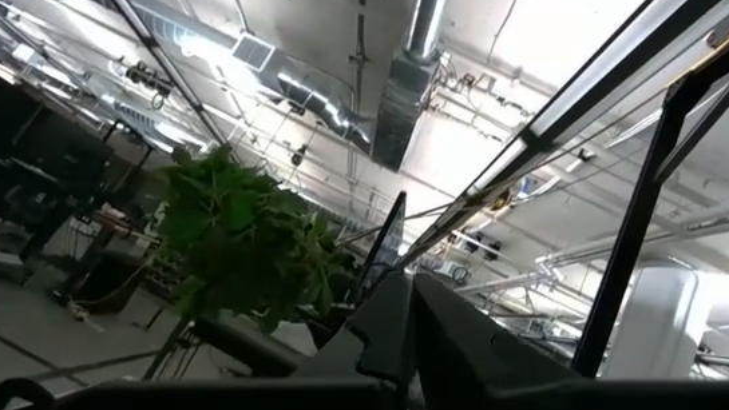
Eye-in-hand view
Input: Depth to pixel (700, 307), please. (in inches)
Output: 144.4 in
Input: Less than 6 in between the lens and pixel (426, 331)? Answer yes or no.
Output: yes
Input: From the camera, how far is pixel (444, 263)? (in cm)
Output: 542.7 cm
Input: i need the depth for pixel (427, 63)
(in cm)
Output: 311.1 cm
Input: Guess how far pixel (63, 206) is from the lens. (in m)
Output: 4.461 m
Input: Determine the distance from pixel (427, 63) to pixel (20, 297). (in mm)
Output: 3925 mm
